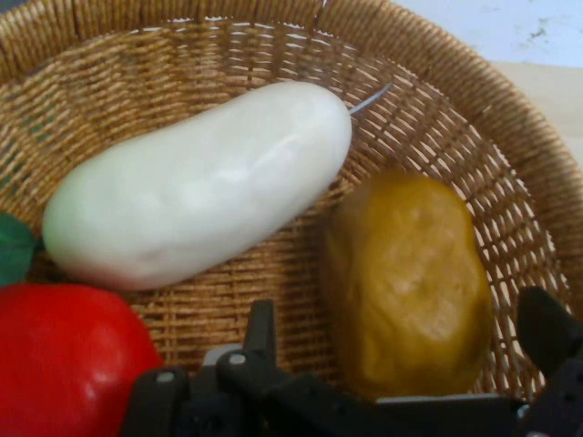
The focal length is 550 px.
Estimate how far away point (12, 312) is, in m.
0.164
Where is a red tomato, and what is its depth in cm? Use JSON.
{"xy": [68, 360], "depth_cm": 15.8}
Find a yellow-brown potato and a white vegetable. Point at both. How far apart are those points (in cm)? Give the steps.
Yellow-brown potato: at (406, 281), depth ≈ 19.3 cm
White vegetable: at (201, 186), depth ≈ 19.3 cm
Gap across the image ≈ 7.9 cm
Depth gap = 19.3 - 19.3 = 0.0 cm
Distance = √(gap across the image² + depth gap²) = √(7.9² + 0.0²) = 7.9 cm
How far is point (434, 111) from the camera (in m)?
0.237
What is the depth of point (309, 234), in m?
0.253
